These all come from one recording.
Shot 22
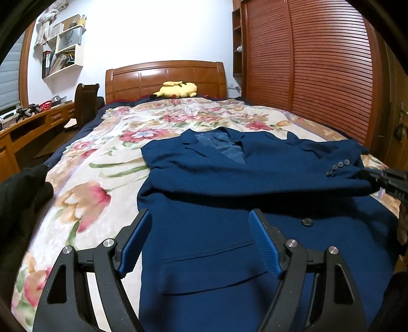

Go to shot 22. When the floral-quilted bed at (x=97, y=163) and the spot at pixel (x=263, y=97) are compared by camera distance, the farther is the spot at pixel (x=263, y=97).
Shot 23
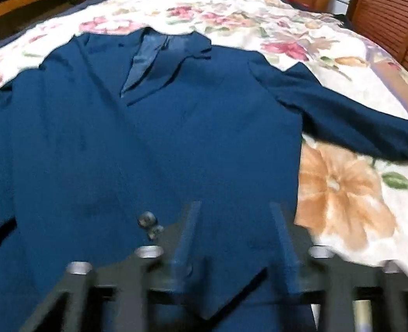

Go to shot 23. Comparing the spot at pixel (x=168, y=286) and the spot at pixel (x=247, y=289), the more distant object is the spot at pixel (x=247, y=289).
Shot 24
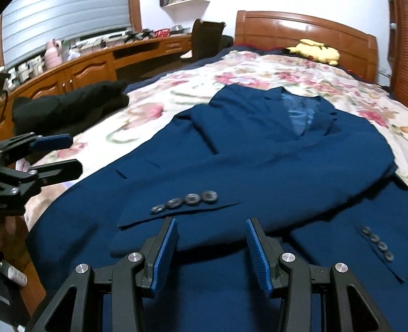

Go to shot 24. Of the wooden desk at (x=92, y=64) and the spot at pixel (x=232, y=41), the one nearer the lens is the wooden desk at (x=92, y=64).
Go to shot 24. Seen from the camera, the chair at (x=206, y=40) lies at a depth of 119.7 cm.
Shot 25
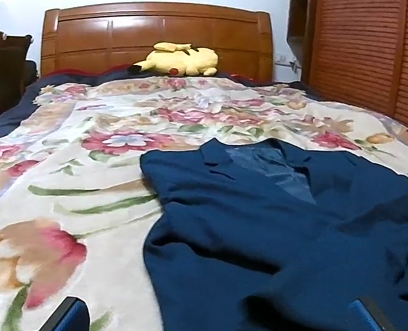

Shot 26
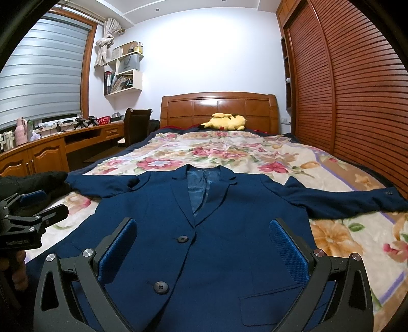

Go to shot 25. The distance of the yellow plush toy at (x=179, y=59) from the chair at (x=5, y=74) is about 83.8 cm.
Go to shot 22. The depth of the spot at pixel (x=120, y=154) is 40.5 cm.
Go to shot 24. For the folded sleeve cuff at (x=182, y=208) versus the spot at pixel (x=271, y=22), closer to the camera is the folded sleeve cuff at (x=182, y=208).
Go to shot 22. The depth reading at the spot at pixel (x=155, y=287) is 11.7 cm.
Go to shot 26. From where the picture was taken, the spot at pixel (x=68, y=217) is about 19.9 cm away.
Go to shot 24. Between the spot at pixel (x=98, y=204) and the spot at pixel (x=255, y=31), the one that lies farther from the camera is the spot at pixel (x=255, y=31).
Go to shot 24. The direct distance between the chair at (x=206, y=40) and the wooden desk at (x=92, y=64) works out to 81.8 cm.
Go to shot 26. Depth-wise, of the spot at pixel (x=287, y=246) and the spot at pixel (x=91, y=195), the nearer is the spot at pixel (x=287, y=246).
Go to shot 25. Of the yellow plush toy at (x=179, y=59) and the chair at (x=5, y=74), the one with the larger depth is the yellow plush toy.
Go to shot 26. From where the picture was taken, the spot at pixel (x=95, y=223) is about 19.4 cm away.
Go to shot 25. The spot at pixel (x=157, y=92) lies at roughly 127.3 cm from the camera.
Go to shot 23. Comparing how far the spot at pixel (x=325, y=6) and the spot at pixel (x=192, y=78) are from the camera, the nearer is the spot at pixel (x=192, y=78).
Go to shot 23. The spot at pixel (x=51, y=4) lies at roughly 119.5 cm from the camera.
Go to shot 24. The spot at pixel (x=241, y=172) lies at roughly 17.2 cm from the camera.
